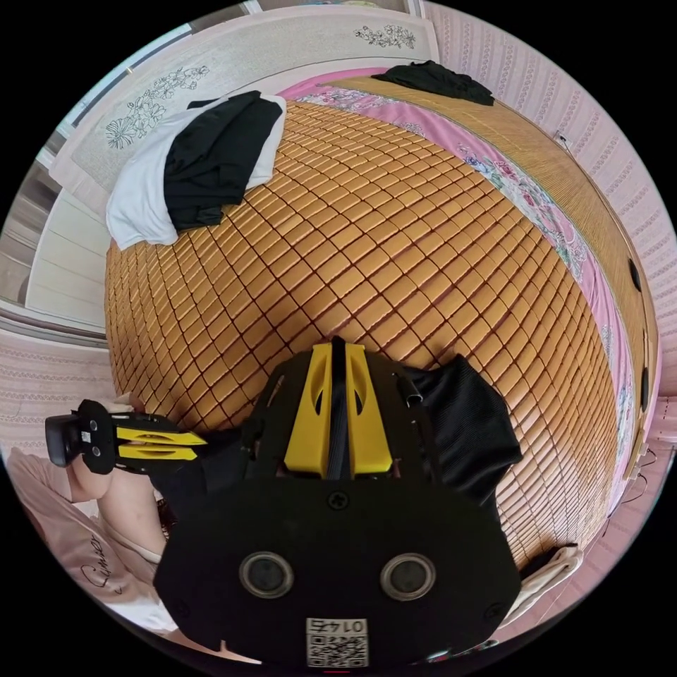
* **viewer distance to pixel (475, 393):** 216 mm.
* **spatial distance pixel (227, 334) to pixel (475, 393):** 375 mm.
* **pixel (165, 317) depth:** 310 mm.
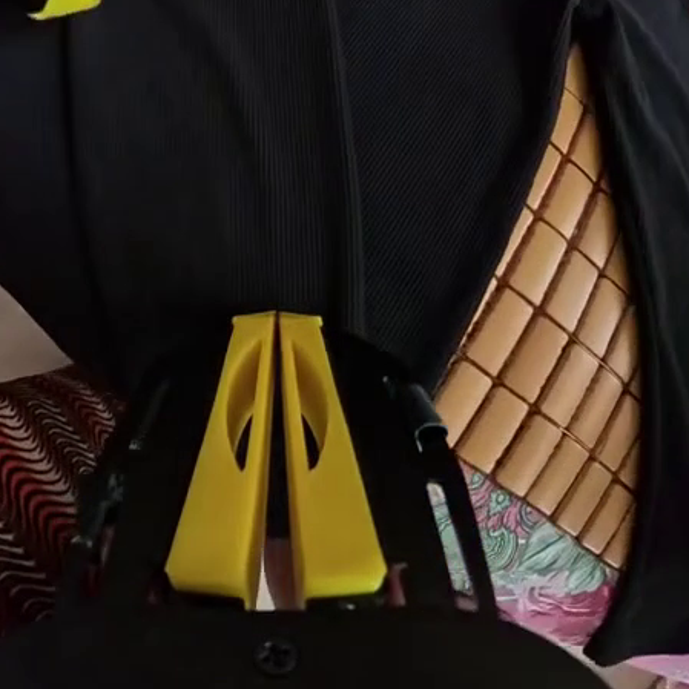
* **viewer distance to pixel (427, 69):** 227 mm.
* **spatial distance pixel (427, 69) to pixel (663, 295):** 216 mm.
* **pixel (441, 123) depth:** 230 mm.
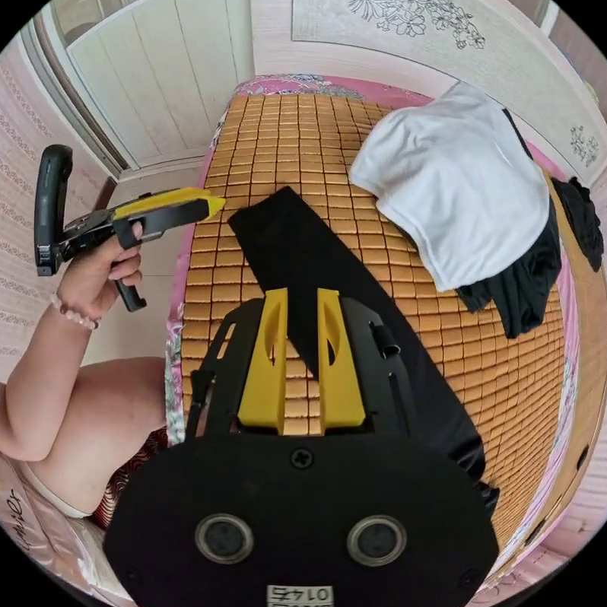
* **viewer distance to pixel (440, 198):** 224 mm.
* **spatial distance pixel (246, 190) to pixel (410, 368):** 447 mm.
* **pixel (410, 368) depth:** 322 mm.
